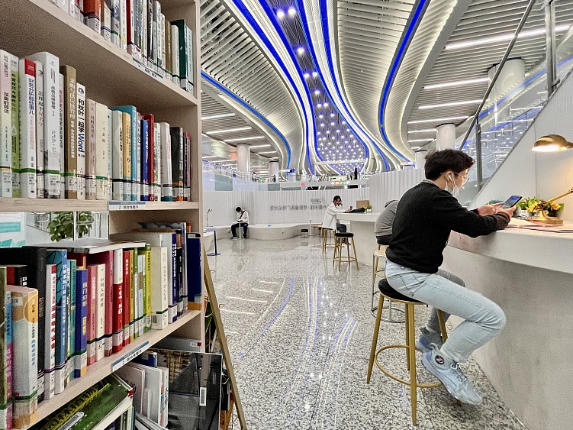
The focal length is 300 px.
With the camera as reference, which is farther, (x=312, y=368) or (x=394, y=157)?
(x=394, y=157)

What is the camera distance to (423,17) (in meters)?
5.11

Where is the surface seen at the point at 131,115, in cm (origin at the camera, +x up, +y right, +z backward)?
(32, -51, -99)

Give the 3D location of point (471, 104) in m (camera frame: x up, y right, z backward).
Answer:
(3.78, 6.32, -10.37)

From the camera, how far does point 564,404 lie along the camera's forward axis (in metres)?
1.35

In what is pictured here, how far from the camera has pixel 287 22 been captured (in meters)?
6.87

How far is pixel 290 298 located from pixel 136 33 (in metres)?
3.52

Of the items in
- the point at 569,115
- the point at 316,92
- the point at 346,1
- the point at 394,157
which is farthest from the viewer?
the point at 394,157

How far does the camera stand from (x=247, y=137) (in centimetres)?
1630

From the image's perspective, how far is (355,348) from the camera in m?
2.55

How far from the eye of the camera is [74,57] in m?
0.94

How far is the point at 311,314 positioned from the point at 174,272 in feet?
8.19

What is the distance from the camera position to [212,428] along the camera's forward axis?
3.78ft

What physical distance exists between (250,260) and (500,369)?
221 inches

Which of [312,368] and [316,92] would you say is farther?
[316,92]

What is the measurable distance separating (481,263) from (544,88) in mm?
1395

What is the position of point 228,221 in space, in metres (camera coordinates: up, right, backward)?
(-0.29, -2.44, -12.71)

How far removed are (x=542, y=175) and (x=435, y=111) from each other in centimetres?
992

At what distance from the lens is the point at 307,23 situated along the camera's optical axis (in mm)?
6460

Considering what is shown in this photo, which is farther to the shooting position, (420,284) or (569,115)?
(569,115)

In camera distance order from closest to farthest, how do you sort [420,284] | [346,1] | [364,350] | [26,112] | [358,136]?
[26,112], [420,284], [364,350], [346,1], [358,136]

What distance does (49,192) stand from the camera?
0.72 m

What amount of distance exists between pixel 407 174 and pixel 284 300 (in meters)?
4.78
